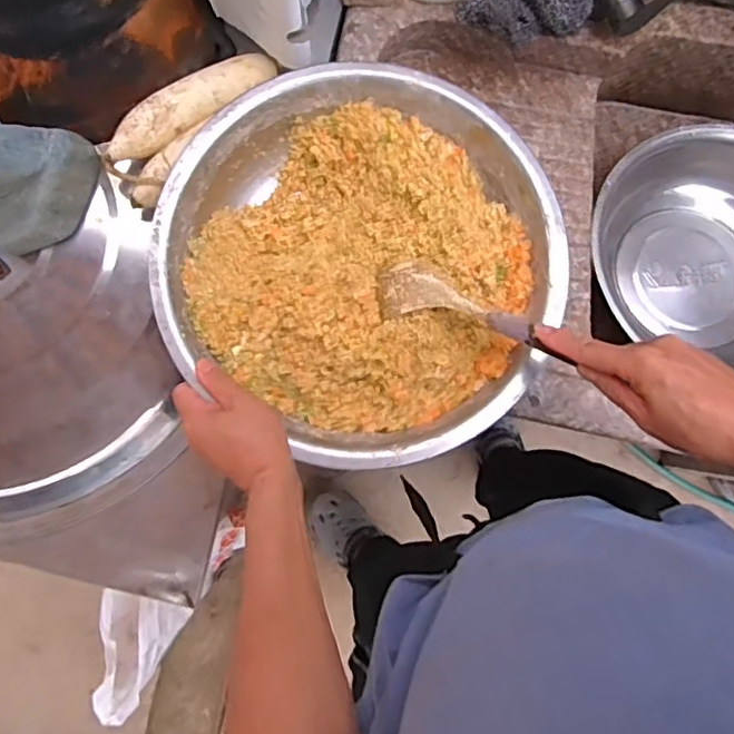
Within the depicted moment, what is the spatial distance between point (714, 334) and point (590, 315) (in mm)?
278

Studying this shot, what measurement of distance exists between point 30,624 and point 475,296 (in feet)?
3.544

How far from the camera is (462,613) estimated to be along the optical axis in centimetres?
41.1

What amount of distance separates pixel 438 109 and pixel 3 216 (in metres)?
0.446

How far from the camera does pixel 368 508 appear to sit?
4.287 ft

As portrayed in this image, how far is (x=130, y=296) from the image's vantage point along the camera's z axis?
2.084 ft

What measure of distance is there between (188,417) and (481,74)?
1.831 feet

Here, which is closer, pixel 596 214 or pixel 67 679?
pixel 596 214

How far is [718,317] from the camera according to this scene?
893 mm

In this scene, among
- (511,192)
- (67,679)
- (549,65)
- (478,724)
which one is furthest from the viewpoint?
(67,679)

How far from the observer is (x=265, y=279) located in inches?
23.98

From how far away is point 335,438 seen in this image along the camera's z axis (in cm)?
58.6

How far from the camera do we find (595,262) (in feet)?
2.468

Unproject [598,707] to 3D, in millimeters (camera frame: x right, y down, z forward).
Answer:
(92, 130, 301)

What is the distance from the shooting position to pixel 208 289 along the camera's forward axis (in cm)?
60.4

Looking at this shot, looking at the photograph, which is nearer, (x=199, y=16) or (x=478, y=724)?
(x=478, y=724)

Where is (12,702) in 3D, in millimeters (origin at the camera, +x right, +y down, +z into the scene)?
(-626, 557, 1227)

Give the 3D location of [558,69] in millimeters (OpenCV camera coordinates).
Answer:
(250, -394, 774)

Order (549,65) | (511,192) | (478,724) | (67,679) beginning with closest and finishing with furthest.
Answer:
(478,724), (511,192), (549,65), (67,679)

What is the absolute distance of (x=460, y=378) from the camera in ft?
1.986

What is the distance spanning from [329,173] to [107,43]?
0.266 metres

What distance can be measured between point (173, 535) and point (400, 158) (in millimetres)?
447
